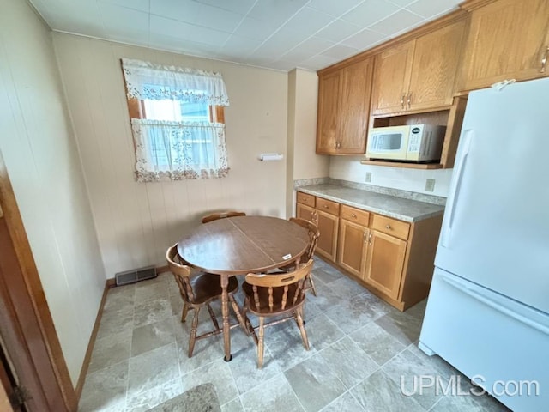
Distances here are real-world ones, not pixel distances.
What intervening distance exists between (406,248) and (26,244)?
8.14 feet

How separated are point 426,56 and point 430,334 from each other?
2.21m

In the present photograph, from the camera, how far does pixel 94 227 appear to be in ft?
7.61

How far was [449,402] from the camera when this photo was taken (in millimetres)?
1350

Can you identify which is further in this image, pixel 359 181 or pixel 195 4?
pixel 359 181

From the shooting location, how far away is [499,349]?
1.24 m

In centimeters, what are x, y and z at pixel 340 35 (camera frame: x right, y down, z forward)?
(59, -154, 204)

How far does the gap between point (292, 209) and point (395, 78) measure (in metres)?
1.93

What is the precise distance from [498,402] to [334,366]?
0.95 meters

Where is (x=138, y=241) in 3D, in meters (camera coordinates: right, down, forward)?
(-1.54, 0.40, 2.56)

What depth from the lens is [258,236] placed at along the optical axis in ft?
6.26

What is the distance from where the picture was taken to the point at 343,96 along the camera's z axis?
272 centimetres

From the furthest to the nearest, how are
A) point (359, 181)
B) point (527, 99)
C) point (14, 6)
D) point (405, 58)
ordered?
point (359, 181)
point (405, 58)
point (14, 6)
point (527, 99)

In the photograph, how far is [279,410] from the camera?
1297 millimetres

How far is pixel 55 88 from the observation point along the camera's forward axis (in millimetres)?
1805

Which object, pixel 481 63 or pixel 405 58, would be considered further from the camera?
pixel 405 58

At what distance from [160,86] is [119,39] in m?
0.47

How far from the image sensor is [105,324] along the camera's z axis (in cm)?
196

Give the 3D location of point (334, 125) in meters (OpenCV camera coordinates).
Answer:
(0.77, -1.04, 2.92)

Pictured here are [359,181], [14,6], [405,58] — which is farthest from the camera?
[359,181]

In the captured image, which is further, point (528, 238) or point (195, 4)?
point (195, 4)

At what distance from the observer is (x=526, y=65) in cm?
136

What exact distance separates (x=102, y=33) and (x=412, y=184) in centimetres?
325
